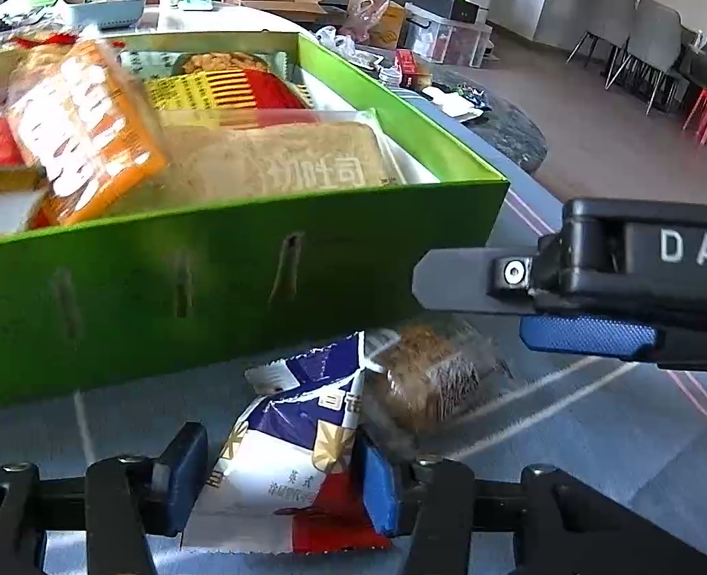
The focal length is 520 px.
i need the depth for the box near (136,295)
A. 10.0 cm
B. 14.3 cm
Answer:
B. 14.3 cm
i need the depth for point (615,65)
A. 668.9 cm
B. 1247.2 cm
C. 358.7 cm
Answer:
C. 358.7 cm
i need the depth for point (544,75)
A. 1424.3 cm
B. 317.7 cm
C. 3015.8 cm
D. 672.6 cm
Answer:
B. 317.7 cm
